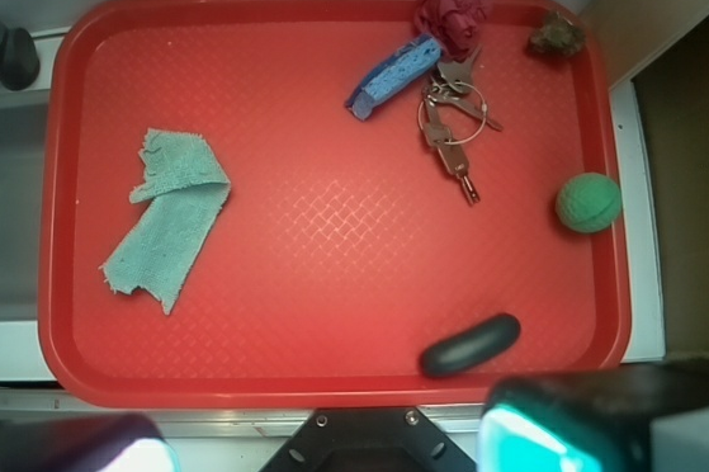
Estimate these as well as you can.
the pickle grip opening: 1 inch
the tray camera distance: 12 inches
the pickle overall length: 3 inches
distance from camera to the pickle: 11 inches
